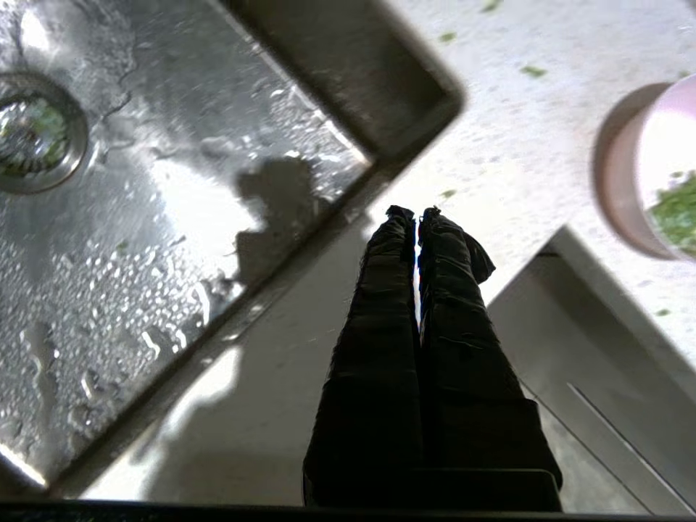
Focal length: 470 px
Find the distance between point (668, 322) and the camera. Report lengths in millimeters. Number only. 339
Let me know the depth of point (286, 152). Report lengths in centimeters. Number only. 50.0
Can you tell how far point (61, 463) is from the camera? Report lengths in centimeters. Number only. 48.9
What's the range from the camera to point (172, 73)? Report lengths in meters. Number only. 0.487
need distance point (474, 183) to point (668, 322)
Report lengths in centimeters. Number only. 18.3
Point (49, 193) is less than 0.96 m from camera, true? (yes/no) Yes.
